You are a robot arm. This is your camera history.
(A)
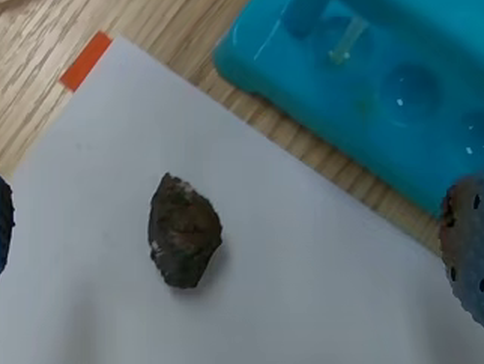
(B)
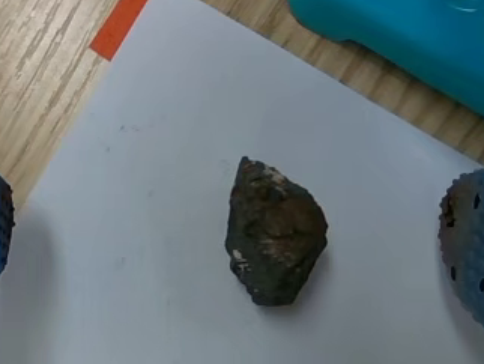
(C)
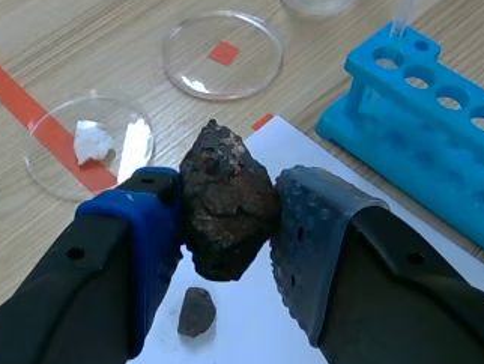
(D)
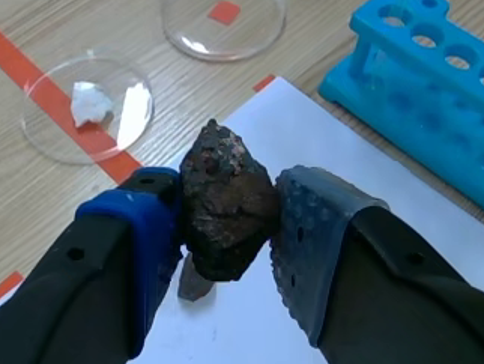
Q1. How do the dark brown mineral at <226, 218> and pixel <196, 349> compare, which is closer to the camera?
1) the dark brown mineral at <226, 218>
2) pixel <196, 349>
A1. 1

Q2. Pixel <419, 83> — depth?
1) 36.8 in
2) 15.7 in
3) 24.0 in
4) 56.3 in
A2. 2

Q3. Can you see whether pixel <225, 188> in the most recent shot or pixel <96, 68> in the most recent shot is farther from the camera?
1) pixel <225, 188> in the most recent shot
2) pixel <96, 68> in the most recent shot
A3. 2

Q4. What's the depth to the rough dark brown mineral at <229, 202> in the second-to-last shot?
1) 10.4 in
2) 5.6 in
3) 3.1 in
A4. 2

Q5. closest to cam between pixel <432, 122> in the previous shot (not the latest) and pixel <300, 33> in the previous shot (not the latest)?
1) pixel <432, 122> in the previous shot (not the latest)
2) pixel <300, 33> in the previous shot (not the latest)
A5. 1

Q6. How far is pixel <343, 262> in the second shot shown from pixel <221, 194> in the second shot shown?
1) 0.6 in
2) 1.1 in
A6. 2

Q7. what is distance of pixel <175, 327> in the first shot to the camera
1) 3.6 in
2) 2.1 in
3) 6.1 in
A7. 3

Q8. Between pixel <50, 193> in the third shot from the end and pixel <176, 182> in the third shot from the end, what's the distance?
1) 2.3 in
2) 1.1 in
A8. 2

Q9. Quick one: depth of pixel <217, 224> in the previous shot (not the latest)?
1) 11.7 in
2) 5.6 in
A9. 2

